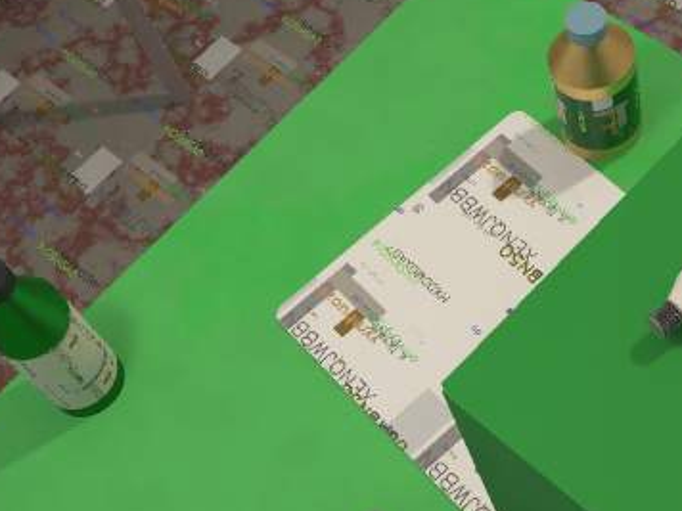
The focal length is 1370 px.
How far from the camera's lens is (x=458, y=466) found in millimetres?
958

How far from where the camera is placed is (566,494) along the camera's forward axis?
63.4 cm

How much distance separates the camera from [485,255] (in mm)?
1039

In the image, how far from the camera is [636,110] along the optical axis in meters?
1.03

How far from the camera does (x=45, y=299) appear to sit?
0.96 metres

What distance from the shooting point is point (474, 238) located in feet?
3.44

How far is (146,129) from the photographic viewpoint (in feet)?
6.70

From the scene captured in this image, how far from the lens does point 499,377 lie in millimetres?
673
